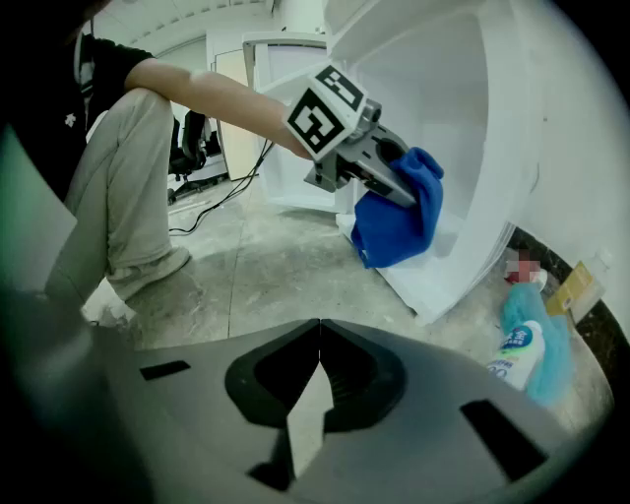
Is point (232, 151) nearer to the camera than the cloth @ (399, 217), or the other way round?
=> Going with the cloth @ (399, 217).
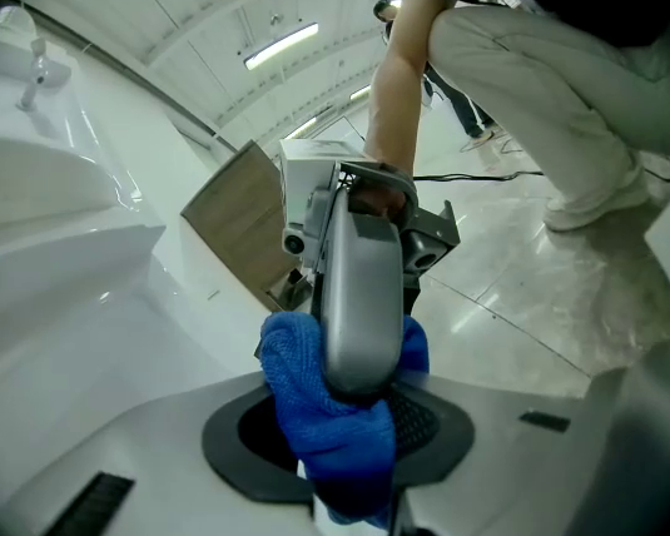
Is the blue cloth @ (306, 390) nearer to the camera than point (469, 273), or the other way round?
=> Going with the blue cloth @ (306, 390).
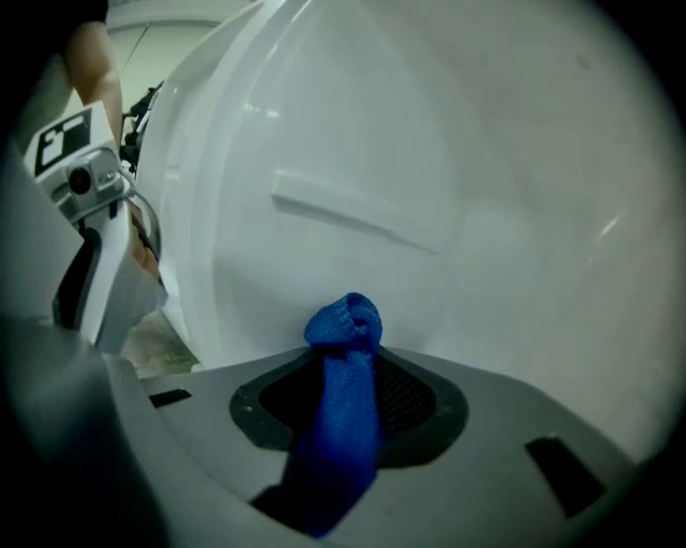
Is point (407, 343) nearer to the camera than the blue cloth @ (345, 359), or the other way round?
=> Going with the blue cloth @ (345, 359).
